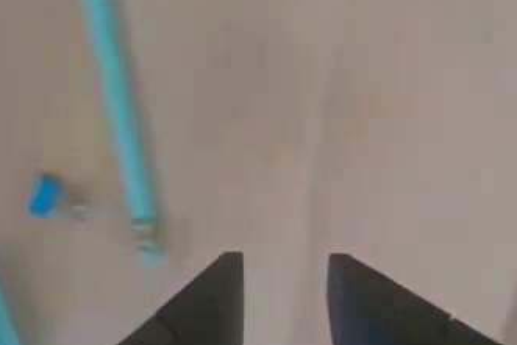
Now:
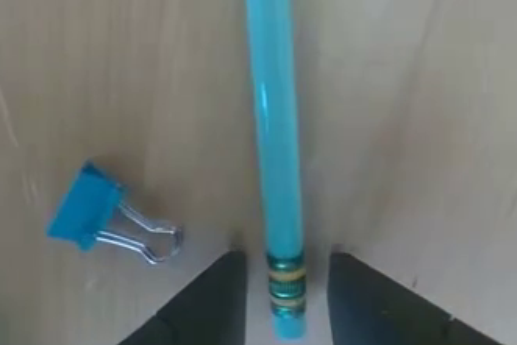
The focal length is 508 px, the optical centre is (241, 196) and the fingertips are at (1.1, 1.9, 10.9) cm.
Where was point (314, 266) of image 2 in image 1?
[166, 224]
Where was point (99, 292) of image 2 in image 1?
[56, 239]
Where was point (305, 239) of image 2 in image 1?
[155, 208]
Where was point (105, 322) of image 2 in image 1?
[60, 254]
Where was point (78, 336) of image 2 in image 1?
[49, 261]
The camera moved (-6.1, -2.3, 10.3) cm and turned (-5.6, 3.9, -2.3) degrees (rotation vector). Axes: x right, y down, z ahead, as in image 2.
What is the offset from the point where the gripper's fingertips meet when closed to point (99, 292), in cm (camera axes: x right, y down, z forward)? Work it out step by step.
Match in image 1: (56, 239)
Lens distortion: small
With the camera's turn undone = (56, 239) rotated by (5.6, -3.9, 2.3) degrees = (16, 181)
Parallax in y = 181 - 292 = -111 px
Pixels from centre = 181 - 196 = -15 px
Depth = (focal length * move down - pixels from centre * move ahead) / parallax = (508 * (-2.3) - (-15) * 10.3) / (-111) = (-1168.4 - (-154.5)) / (-111) = -1013.9 / (-111) = 9.1 cm
Right of the camera = (x - centre x) * depth / focal length = (99 - 241) * 9.1 / 508 = -2.5 cm
Down from the camera = (y - centre y) * depth / focal length = (292 - 196) * 9.1 / 508 = 1.7 cm
Offset = (right, down, depth) - fingertips = (-2.5, 1.7, 9.1) - (1.1, 1.9, 10.9) = (-3.6, -0.2, -1.8) cm
Would closing now pinch that exact spot? maybe
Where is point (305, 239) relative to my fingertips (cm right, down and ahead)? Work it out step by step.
Match in image 1: (155, 208)
Lens distortion: small
With the camera's turn undone = (155, 208) rotated by (5.6, -3.9, 2.3) degrees = (119, 154)
Parallax in x = 119 - 305 = -186 px
Pixels from centre = 119 - 241 = -122 px
Depth = (focal length * move right - pixels from centre * move ahead) / parallax = (508 * (-6.1) - (-122) * 10.3) / (-186) = (-3098.8 - (-1256.6)) / (-186) = -1842.2 / (-186) = 9.9 cm
Right of the camera = (x - centre x) * depth / focal length = (305 - 241) * 9.9 / 508 = 1.2 cm
Down from the camera = (y - centre y) * depth / focal length = (239 - 196) * 9.9 / 508 = 0.8 cm
Offset = (right, down, depth) - fingertips = (1.2, 0.8, 9.9) - (1.1, 1.9, 10.9) = (0.1, -1.1, -1.0) cm
Would closing now pinch that exact spot? maybe
